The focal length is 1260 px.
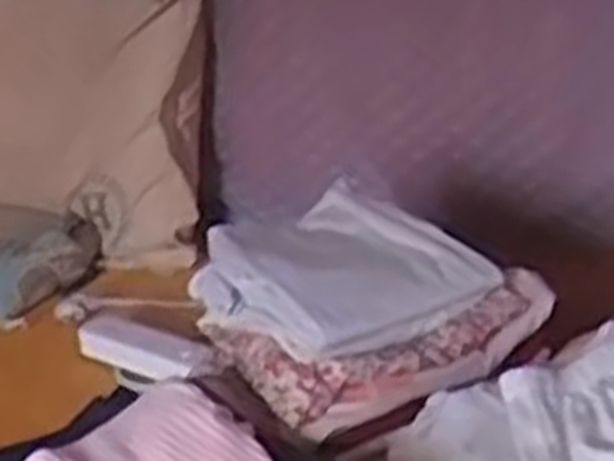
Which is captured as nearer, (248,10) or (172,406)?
(172,406)

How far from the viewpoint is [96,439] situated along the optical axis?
87.9 cm

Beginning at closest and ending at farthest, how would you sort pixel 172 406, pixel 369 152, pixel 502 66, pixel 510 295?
pixel 172 406, pixel 510 295, pixel 502 66, pixel 369 152

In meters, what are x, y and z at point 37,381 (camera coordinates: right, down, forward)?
(-0.286, 0.160, 1.343)

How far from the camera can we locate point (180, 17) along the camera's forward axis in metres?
1.498

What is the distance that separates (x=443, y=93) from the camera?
130.4 centimetres

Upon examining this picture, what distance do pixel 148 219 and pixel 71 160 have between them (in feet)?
0.487

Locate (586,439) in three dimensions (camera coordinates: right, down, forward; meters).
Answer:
(0.179, 0.134, 0.812)

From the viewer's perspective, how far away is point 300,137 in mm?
1507

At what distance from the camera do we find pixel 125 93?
4.981 feet

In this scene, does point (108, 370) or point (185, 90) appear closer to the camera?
point (108, 370)

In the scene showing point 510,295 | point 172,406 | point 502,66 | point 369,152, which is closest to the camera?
point 172,406

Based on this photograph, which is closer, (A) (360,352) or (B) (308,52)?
(A) (360,352)

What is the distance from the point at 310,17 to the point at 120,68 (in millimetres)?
241

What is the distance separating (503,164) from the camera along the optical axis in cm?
132.8

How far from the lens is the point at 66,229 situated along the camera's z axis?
5.235 ft

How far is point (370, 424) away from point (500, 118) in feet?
1.533

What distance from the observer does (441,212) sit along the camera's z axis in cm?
145.5

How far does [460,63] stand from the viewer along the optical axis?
1.259 m

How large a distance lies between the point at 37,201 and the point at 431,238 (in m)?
0.813

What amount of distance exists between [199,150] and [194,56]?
0.384 ft

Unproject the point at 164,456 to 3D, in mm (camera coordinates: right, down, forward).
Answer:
(-98, 154, 865)

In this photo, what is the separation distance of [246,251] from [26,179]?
2.496 feet
